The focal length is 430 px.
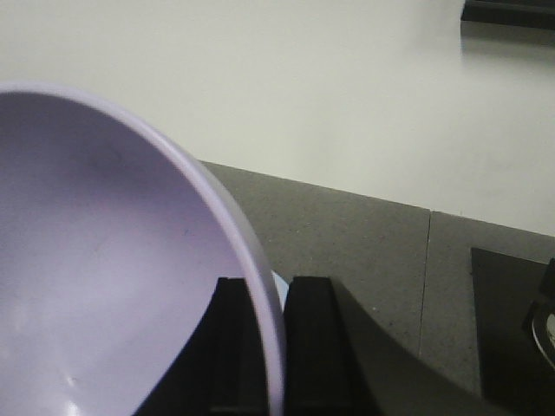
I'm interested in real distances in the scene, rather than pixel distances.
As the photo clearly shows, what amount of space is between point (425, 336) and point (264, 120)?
46.7cm

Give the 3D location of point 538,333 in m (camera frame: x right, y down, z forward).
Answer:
(0.289, 0.154, 0.478)

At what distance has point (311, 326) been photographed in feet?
0.308

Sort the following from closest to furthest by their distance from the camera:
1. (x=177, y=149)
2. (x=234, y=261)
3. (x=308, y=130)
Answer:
(x=177, y=149) < (x=234, y=261) < (x=308, y=130)

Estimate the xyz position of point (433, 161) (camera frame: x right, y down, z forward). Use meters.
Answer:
(0.259, -0.054, 0.713)

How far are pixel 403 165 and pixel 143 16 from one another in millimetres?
539

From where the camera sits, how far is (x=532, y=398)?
1.348 ft

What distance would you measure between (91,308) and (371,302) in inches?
16.30

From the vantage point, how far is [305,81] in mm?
733

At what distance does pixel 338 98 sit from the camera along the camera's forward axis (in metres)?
0.725

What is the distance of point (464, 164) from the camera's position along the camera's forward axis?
697mm

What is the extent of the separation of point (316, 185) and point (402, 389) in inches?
29.13

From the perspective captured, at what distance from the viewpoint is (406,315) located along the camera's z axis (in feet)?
1.653

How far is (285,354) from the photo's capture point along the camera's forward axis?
0.089 meters

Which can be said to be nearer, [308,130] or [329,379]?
[329,379]

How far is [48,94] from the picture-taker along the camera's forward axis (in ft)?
0.344

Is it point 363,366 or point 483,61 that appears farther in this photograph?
point 483,61

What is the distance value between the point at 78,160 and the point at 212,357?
0.083m

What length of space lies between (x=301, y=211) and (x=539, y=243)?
1.222 feet

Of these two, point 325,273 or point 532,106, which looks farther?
point 532,106

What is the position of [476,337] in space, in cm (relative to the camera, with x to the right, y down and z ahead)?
(22.3, 16.0, 48.3)

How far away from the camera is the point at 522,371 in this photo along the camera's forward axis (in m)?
0.439

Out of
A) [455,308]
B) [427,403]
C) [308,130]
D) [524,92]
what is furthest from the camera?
[308,130]
